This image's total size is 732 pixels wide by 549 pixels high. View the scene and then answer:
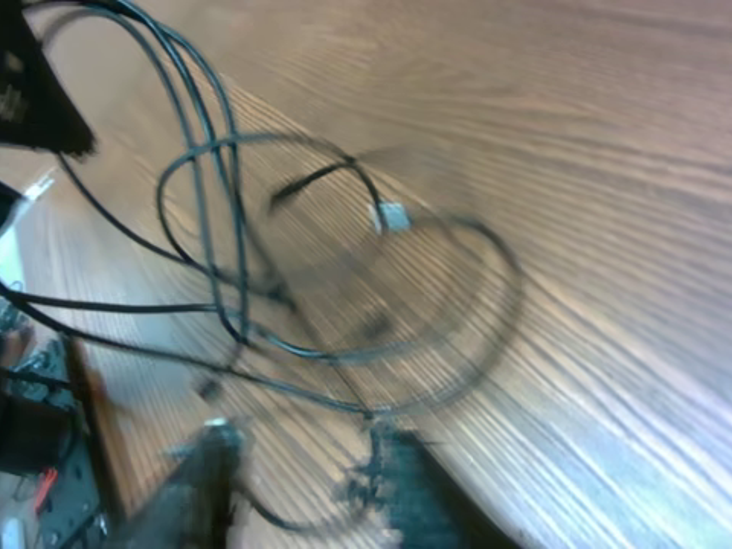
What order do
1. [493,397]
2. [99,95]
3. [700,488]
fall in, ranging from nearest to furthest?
[700,488], [493,397], [99,95]

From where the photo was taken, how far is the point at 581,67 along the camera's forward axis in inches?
15.64

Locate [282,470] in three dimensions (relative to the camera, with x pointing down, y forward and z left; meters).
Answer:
(0.143, 0.358, 0.061)

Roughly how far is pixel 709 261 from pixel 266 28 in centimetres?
61.6

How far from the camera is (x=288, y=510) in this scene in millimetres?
342

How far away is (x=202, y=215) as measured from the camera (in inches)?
21.59

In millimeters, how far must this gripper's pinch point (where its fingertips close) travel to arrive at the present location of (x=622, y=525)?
231

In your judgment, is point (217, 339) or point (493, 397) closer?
point (493, 397)

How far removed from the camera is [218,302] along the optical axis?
0.471 metres

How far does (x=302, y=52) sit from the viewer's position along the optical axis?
0.608 metres

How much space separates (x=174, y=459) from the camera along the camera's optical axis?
0.409 meters

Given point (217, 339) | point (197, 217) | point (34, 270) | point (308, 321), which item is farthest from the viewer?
point (34, 270)

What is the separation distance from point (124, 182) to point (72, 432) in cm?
37.8

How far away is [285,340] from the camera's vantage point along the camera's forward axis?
41.2cm

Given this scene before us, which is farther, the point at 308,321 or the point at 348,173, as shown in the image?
the point at 348,173

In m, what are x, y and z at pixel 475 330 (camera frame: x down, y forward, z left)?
(0.037, 0.340, -0.072)

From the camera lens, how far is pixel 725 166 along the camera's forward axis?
314 mm

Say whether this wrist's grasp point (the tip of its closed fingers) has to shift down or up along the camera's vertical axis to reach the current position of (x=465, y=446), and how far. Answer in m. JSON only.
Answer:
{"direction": "down", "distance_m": 0.070}

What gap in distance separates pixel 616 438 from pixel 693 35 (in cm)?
28.6

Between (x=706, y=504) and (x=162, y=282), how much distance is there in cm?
48.8

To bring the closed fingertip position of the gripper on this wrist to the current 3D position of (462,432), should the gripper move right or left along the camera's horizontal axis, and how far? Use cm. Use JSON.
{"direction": "right", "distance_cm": 6.8}

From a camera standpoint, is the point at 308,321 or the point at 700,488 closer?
the point at 700,488

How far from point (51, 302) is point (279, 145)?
35.9 centimetres

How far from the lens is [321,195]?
0.470 metres

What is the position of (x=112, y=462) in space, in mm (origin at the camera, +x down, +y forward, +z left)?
(176, 442, 238)

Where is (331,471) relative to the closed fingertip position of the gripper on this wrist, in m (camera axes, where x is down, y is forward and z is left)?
(0.102, 0.246, 0.016)

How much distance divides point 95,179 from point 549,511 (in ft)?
2.456
